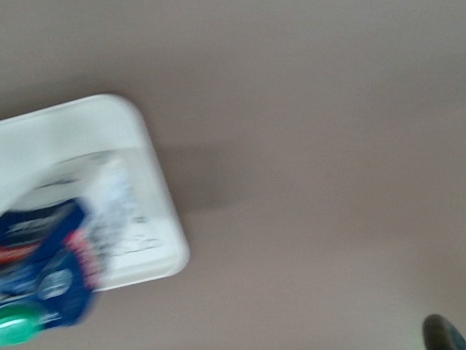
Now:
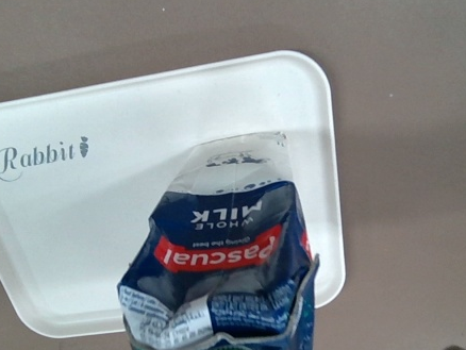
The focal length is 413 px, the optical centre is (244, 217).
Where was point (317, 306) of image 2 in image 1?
[174, 274]
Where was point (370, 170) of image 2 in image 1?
[189, 171]
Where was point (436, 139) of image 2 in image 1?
[231, 145]
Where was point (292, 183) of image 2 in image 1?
[83, 197]
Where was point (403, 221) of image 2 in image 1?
[224, 206]
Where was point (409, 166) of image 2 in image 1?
[216, 166]
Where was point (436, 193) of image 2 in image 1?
[242, 183]
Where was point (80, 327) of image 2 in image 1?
out of view
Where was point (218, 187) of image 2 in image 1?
[36, 204]
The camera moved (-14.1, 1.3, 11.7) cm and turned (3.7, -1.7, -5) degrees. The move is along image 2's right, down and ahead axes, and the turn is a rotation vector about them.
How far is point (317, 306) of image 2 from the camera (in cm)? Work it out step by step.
Match in image 1: (174, 274)
Lens distortion: small
With the camera's turn undone = (174, 274) rotated by (-3.7, 1.7, 5) degrees = (180, 295)
Parallax in x = 180 − 317 = -137 px
Pixels from centre = 180 − 244 = -64 px
Depth = (focal length × move right − pixels from centre × move ahead) ÷ parallax = (413 × (-14.1) − (-64) × 11.7) ÷ (-137) = (-5823.3 − (-748.8)) ÷ (-137) = -5074.5 ÷ (-137) = 37.0 cm
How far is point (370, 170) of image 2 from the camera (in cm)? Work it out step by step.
Match in image 1: (189, 171)
Lens distortion: small
With the camera's turn undone = (189, 171) rotated by (-3.7, 1.7, 5) degrees = (205, 194)
Parallax in x = 205 − 370 = -165 px
Pixels from centre = 205 − 244 = -39 px
Depth = (focal length × move right − pixels from centre × move ahead) ÷ parallax = (413 × (-14.1) − (-39) × 11.7) ÷ (-165) = (-5823.3 − (-456.3)) ÷ (-165) = -5367 ÷ (-165) = 32.5 cm
